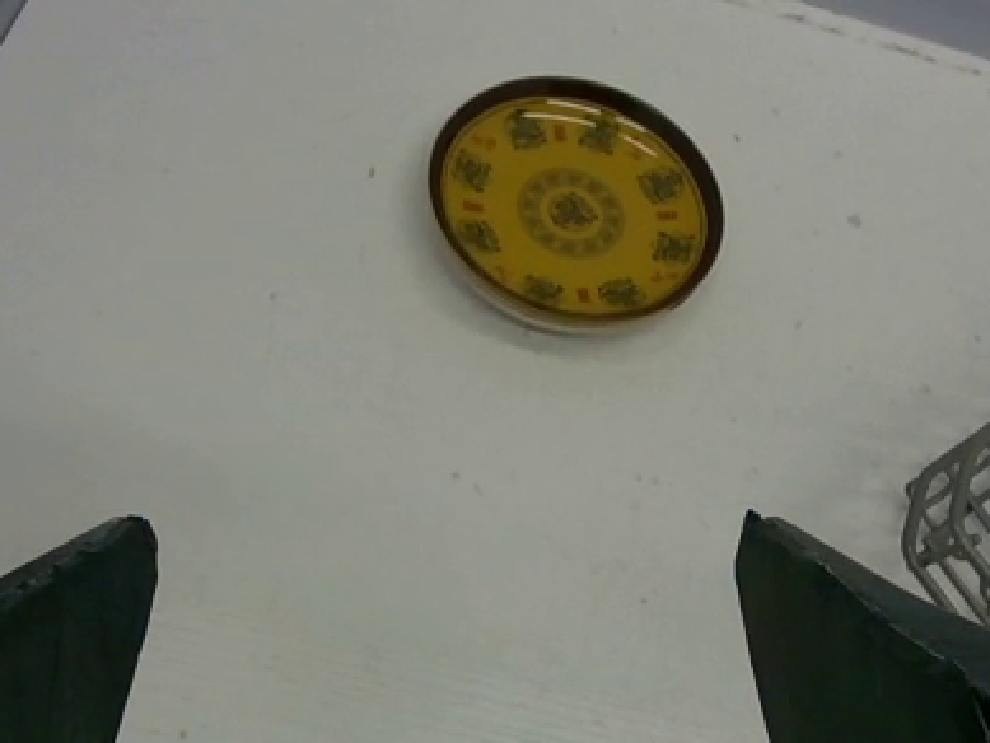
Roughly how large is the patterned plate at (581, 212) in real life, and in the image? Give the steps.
Real size ≈ 14.9 cm
Edge pixels: (433, 204), (721, 204)
Apparent size = 721 - 433 = 288 px
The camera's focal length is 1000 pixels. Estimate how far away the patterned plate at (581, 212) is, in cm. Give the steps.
Distance from the camera = focal length * real size / apparent size = 1000 * 14.9 / 288 = 51.7 cm
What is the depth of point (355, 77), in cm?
53.6
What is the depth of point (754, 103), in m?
0.577
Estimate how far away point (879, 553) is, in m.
0.471
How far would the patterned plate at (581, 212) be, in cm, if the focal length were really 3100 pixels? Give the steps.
Distance from the camera = focal length * real size / apparent size = 3100 * 14.9 / 288 = 160.4 cm
